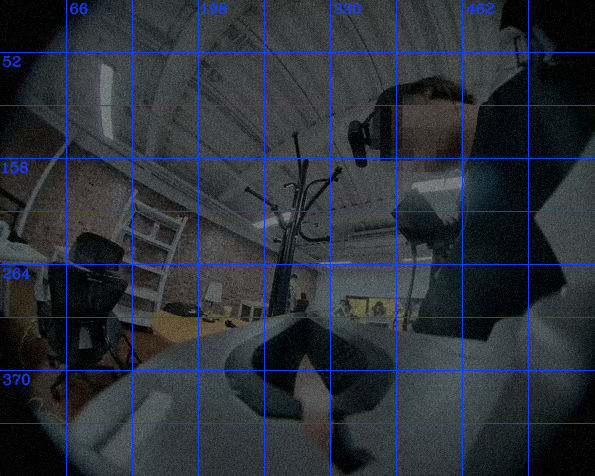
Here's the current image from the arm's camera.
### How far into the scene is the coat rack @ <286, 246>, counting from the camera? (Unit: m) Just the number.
0.43

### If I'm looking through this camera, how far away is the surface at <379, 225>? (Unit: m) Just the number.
3.10

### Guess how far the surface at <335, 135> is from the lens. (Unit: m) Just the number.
1.25

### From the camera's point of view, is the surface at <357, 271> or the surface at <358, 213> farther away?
surface at <357, 271>

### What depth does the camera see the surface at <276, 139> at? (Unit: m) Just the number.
1.64

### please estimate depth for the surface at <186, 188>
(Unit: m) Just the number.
2.15

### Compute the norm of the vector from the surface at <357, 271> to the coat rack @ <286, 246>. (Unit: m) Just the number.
5.19

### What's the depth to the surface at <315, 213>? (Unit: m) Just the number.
3.17

